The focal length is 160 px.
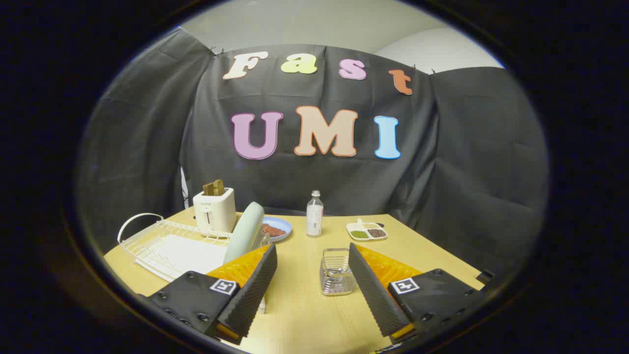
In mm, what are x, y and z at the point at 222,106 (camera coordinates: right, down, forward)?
(-593, -550, 761)

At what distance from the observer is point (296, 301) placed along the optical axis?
244 millimetres

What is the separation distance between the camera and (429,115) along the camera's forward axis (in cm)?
85.8

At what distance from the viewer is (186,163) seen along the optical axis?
0.797 m

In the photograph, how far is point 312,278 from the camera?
0.337 m

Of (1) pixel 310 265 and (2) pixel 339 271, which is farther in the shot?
(1) pixel 310 265

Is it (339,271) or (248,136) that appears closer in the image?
(339,271)

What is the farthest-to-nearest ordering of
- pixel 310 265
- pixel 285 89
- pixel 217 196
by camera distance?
1. pixel 285 89
2. pixel 217 196
3. pixel 310 265

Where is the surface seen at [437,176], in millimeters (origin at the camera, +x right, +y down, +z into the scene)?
(862, -56, 929)

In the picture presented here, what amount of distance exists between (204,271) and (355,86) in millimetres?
1264

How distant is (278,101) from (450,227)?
1.434 m

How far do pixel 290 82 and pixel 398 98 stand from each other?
748mm

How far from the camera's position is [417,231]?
1.053 meters

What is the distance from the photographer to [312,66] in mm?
789

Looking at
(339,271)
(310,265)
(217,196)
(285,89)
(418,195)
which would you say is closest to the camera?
(339,271)

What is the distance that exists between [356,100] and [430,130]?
61.5 centimetres

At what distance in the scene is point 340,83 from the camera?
84.5 cm

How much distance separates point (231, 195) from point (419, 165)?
1132 mm

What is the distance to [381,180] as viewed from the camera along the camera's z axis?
95.0cm

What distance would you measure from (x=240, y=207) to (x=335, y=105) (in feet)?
3.033

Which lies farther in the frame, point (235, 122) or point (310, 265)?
point (235, 122)

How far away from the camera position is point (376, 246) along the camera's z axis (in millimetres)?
520

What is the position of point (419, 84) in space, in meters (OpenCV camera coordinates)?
(0.820, -0.913, 0.841)
